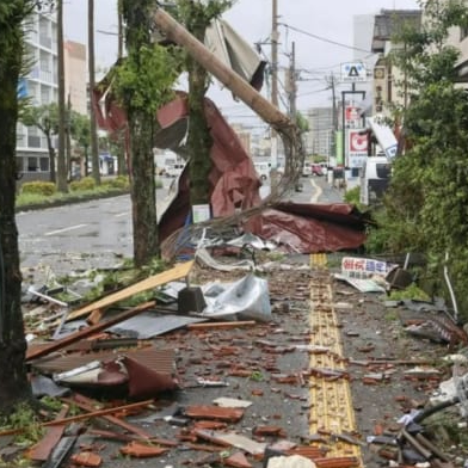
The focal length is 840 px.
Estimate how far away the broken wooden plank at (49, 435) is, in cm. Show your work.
Opposite edges: (69, 406), (29, 458)
Actual size ≈ 42.6 cm
Size in pixels = √((69 - 29)² + (458 - 406)²) = 66 px
Depth = focal length · actual size / size in pixels = 840 · 42.6 / 66 = 542.2 cm
